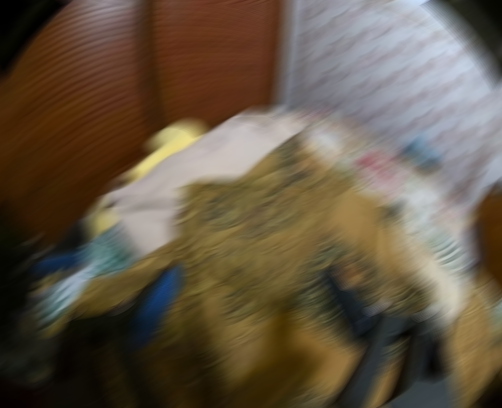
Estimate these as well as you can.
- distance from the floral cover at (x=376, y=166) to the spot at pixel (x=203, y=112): 32 inches
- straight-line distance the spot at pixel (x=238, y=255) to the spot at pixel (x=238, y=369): 3 inches
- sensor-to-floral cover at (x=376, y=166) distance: 30 inches
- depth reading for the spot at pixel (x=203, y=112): 29 inches
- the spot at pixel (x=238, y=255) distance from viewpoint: 6 inches
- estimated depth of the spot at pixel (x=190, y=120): 28 inches
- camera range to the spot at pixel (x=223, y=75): 27 inches
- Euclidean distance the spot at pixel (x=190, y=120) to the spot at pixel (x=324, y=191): 28 inches
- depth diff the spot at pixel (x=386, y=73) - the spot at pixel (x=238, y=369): 36 inches
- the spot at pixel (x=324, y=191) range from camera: 8 inches
